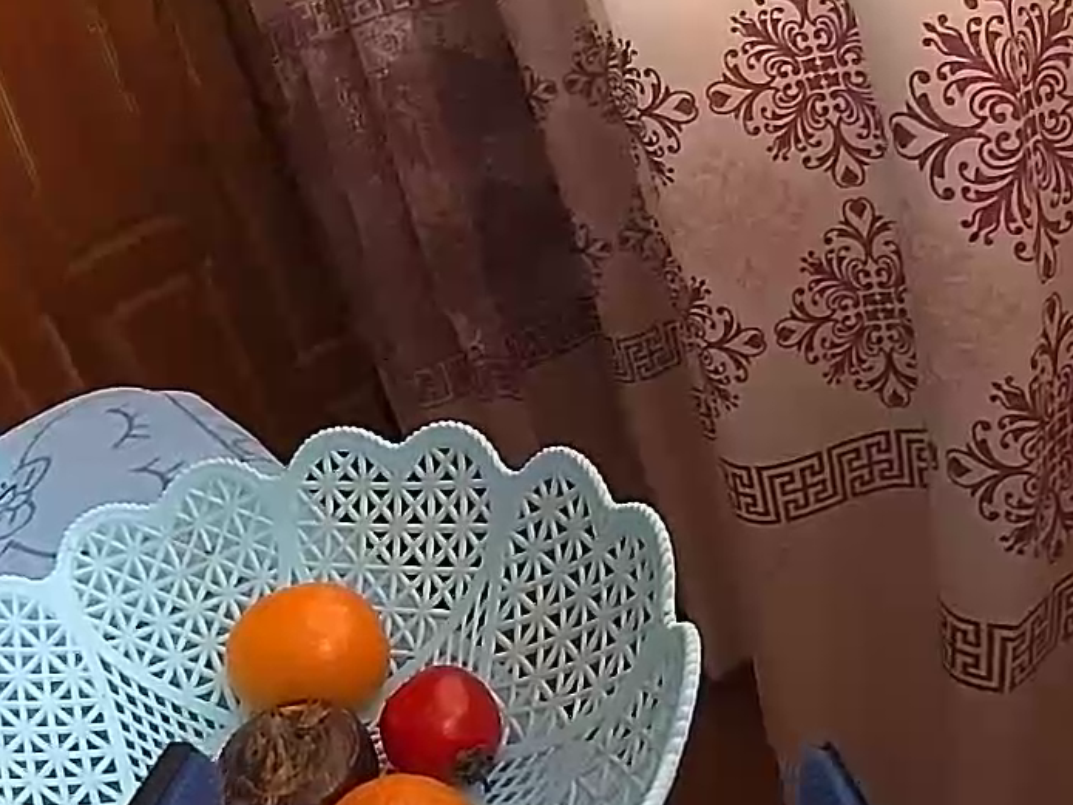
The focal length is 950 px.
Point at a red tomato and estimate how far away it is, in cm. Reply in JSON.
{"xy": [437, 723], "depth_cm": 21.3}
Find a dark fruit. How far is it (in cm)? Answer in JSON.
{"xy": [292, 757], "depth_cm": 20.6}
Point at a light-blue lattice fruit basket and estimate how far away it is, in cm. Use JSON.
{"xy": [27, 723], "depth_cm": 24.5}
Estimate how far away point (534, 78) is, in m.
0.80
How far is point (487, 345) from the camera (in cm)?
93.7
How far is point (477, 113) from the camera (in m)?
0.84
